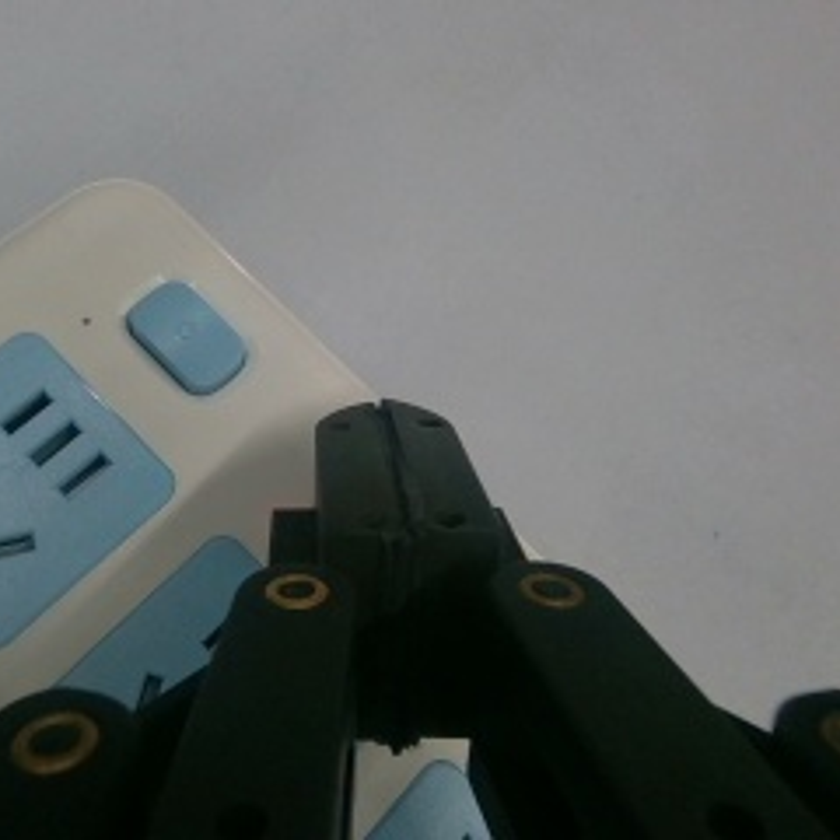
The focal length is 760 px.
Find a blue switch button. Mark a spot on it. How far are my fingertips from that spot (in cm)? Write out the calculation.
Where the fingertips would meet: pixel (373, 470), depth ≈ 11.4 cm
Blue switch button: pixel (180, 330), depth ≈ 11.5 cm
Ahead = object depth - fingertip depth = 11.5 - 11.4 = 0.1 cm
Right of the fingertips ≈ -2.9 cm
Down from the fingertips ≈ -2.1 cm
Distance = sqrt(ahead^2 + right^2 + down^2) = sqrt(0.1^2 + (-2.9)^2 + (-2.1)^2) = 3.6 cm
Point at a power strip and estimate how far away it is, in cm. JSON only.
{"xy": [43, 449], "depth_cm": 10.8}
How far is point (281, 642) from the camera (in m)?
0.066
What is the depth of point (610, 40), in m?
0.187
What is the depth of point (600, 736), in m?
0.055
